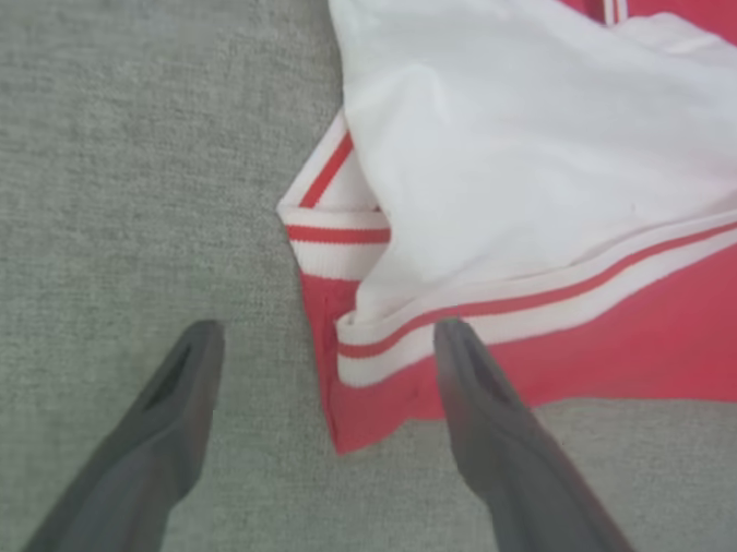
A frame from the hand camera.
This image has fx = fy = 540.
point column 532, row 90 distance from point column 138, row 252 (cm) ... 10.8
point column 532, row 90 distance to camera (cm) ... 14.4
point column 288, row 123–point column 244, row 206 distance (cm) ... 2.4
point column 316, row 25 depth value (cm) ... 13.9
